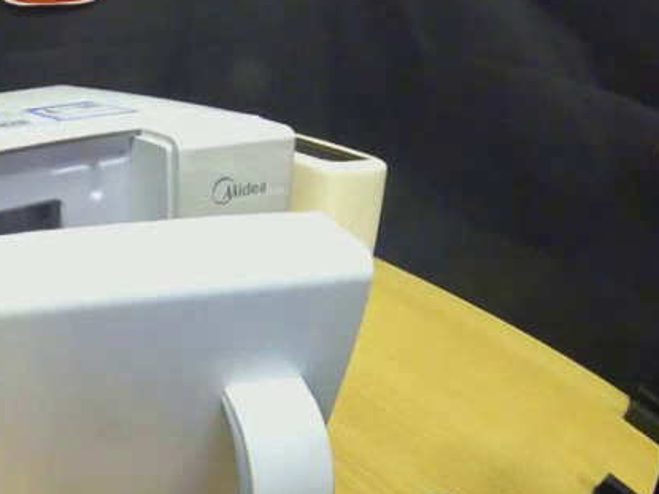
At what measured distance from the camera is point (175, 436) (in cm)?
12.0

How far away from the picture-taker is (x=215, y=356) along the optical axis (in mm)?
117

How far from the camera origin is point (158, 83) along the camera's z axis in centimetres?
72.9

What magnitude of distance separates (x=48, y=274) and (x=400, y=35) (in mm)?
805

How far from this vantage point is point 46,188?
19.0 centimetres

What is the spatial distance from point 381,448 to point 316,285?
0.336m

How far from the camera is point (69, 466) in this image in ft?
0.352

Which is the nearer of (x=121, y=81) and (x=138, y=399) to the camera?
(x=138, y=399)

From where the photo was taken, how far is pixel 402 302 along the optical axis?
65.2 centimetres

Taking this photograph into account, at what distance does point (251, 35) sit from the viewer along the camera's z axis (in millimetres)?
847

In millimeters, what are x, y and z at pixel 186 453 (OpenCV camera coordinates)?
(-35, 64, 125)

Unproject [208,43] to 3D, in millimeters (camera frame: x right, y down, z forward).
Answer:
(-159, -383, 780)

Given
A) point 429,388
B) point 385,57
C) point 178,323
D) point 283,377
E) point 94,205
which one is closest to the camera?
point 178,323

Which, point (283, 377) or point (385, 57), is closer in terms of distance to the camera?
point (283, 377)

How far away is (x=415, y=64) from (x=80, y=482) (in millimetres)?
834

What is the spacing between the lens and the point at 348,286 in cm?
13.2

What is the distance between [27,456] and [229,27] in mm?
856

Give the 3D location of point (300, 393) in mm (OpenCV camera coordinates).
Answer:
(-6, 43, 132)

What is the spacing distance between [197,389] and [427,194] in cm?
81.2

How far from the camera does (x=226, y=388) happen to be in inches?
4.83

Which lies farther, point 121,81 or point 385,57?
point 385,57

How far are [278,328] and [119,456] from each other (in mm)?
57

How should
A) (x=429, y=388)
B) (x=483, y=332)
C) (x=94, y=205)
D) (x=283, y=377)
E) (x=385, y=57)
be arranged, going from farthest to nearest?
(x=385, y=57), (x=483, y=332), (x=429, y=388), (x=94, y=205), (x=283, y=377)
